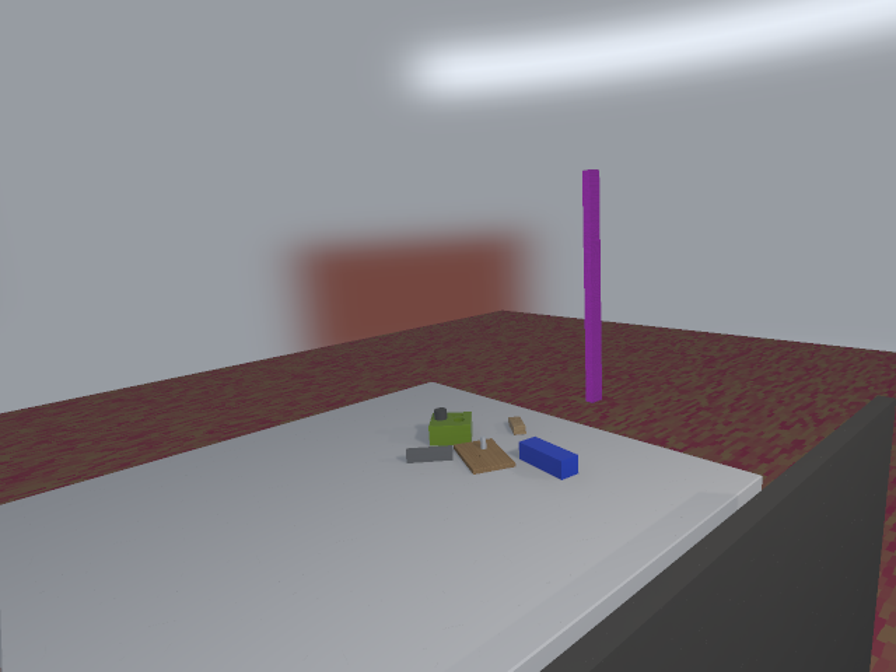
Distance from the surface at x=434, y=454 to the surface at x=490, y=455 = 0.101m
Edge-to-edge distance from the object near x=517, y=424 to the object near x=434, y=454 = 0.152m
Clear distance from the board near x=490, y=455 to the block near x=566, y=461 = 0.018m
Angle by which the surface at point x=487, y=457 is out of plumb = 90°
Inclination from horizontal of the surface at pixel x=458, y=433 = 88°
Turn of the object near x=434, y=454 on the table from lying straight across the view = 1°
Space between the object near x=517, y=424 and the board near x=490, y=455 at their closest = 0.054m
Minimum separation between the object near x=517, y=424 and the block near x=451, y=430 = 0.077m
